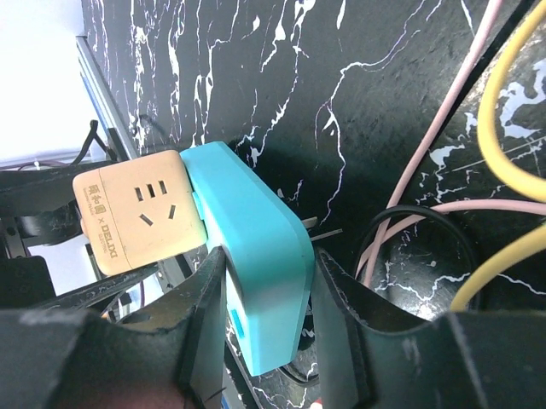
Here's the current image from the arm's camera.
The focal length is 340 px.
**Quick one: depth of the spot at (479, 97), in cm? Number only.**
9.7

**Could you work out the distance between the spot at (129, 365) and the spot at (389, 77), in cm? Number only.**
11.7

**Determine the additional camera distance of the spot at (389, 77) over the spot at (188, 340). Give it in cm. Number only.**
5.3

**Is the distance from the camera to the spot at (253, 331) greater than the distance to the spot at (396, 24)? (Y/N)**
Y

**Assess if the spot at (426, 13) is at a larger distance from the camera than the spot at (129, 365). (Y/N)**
Y

